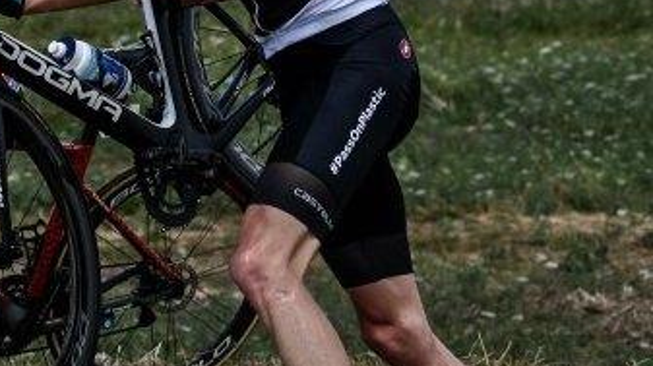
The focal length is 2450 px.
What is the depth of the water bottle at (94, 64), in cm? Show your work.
Edges: (48, 44), (131, 89)
Physical size ≈ 27.7 cm
Size in pixels = √((131 - 48)² + (89 - 44)²) = 94 px
Depth = focal length × physical size / size in pixels = 2450 × 27.7 / 94 = 722.0 cm
